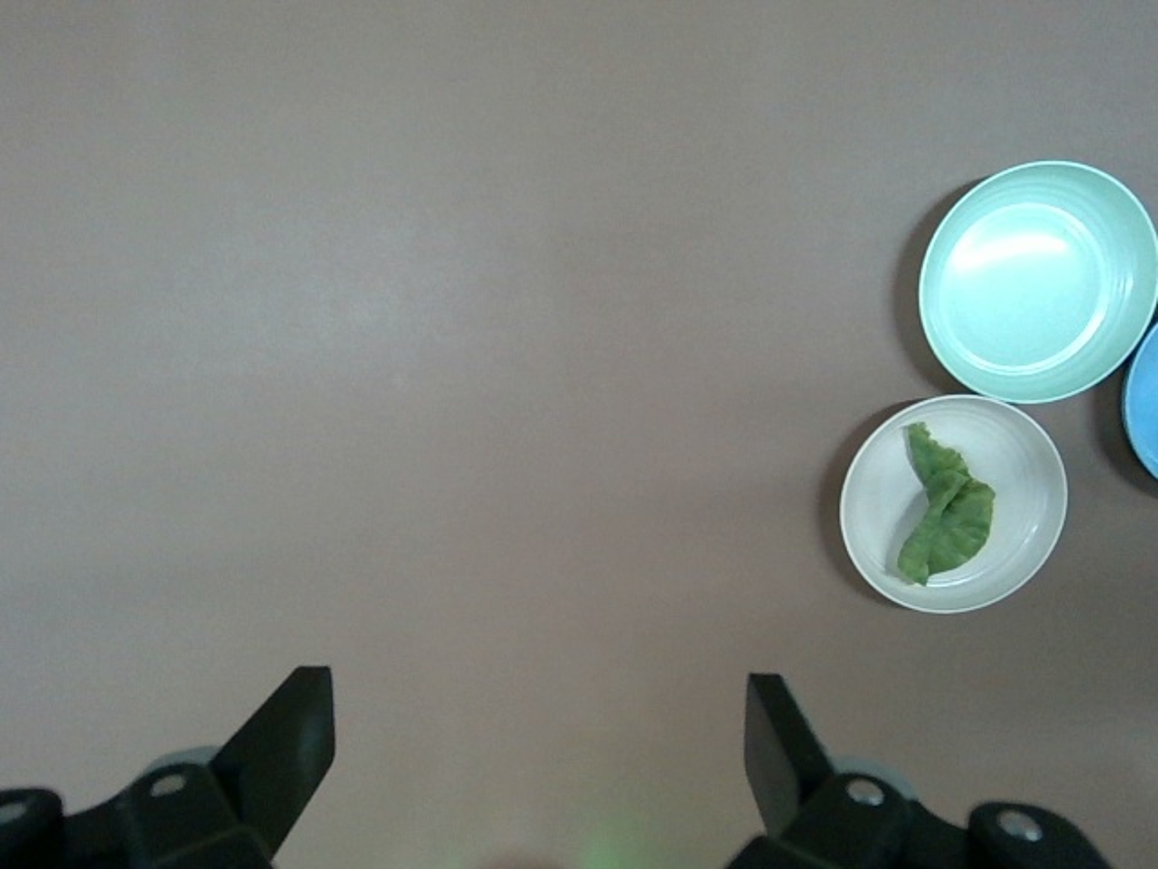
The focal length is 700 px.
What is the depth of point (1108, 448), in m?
0.628
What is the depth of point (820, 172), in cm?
59.4
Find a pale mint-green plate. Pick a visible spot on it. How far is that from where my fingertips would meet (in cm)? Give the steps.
Where the fingertips would meet: pixel (540, 707), depth ≈ 16.4 cm
Pale mint-green plate: pixel (1039, 272), depth ≈ 59.9 cm
Forward = object depth - fingertip depth = 59.9 - 16.4 = 43.5 cm
Right of the fingertips ≈ 40.2 cm
Down from the fingertips ≈ -20.9 cm
Total distance = √(forward² + right² + down²) = √(43.5² + 40.2² + (-20.9)²) = 62.8 cm
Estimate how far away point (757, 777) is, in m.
0.139
